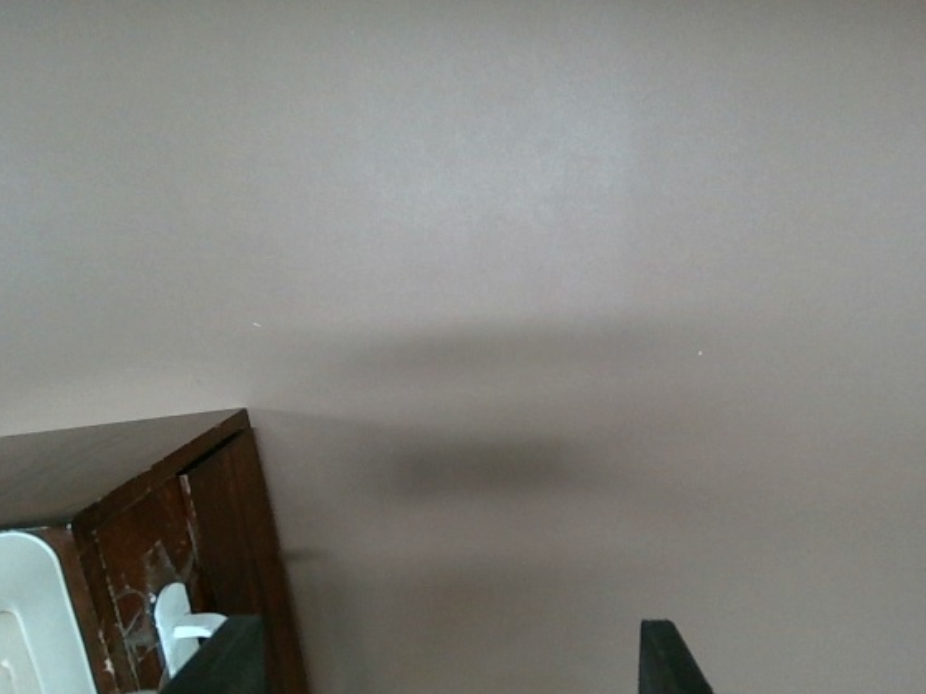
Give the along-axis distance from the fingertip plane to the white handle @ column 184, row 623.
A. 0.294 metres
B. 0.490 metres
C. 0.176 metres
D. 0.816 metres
C
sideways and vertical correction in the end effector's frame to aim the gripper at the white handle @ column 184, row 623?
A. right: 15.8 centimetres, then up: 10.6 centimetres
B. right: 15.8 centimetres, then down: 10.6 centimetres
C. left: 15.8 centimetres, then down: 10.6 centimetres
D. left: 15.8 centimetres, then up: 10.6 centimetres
C
